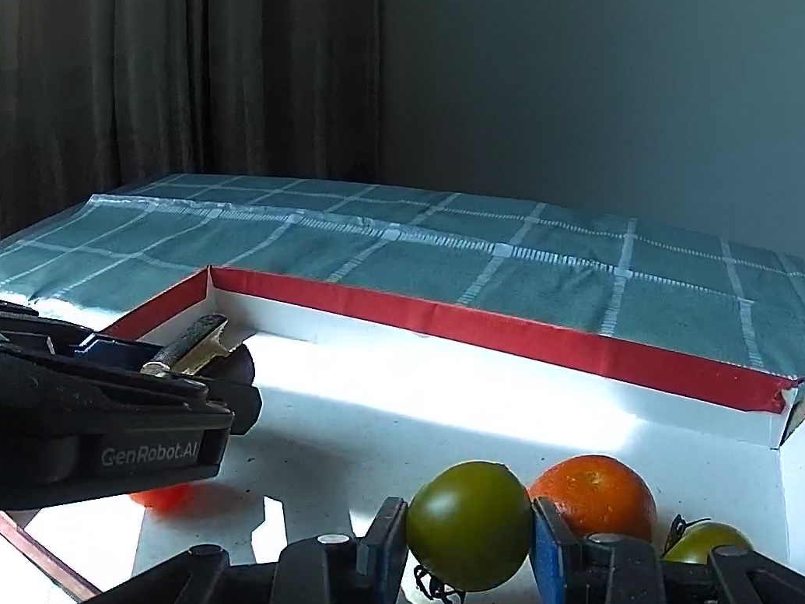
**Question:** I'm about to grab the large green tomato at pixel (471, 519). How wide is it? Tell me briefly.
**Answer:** About 1.2 inches.

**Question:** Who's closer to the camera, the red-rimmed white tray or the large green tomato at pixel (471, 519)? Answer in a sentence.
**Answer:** I'd say the large green tomato.

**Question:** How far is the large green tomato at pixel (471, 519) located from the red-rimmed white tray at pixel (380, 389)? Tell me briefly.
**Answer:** approx 5.8 inches

